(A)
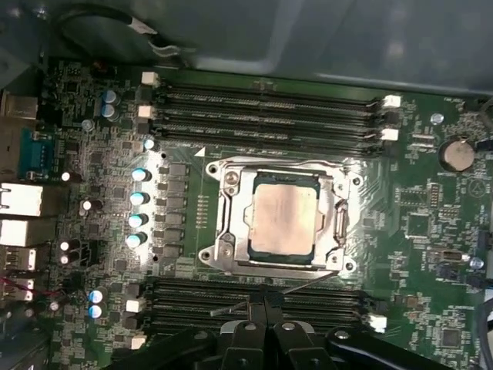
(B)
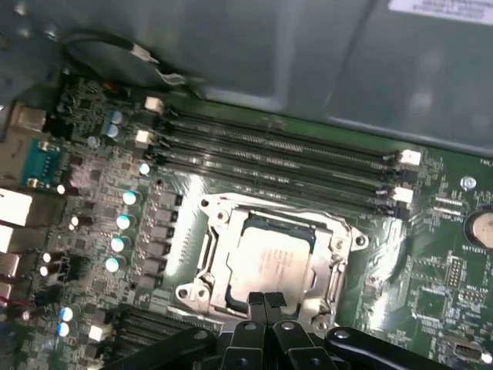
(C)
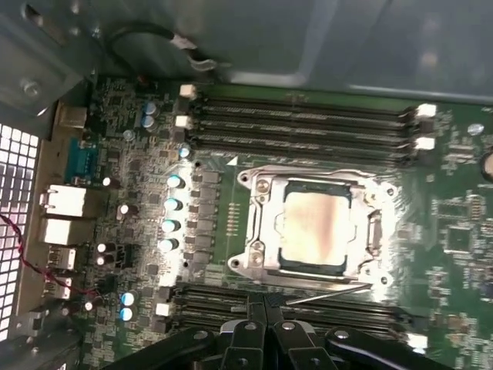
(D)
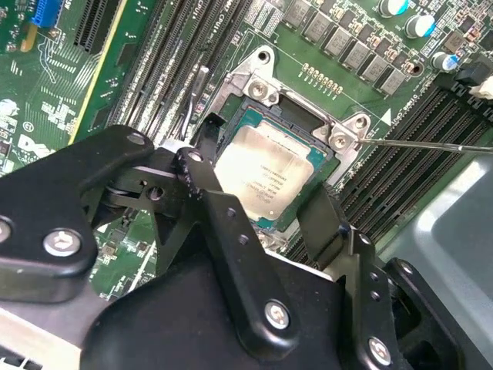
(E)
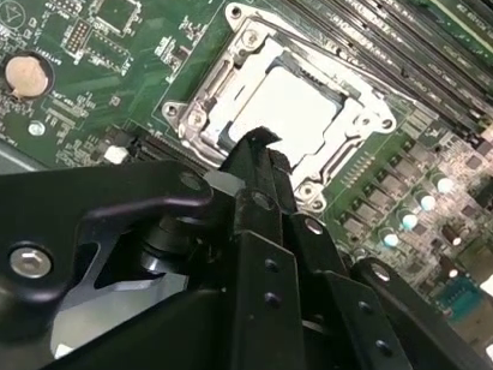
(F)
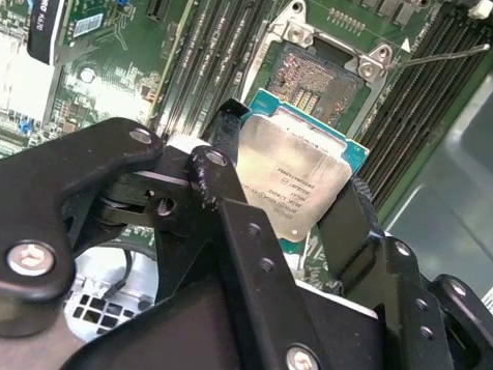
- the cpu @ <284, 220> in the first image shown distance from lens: 19.4cm
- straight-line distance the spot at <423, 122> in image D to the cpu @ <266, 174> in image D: 8.1cm
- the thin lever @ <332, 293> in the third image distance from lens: 19.4cm
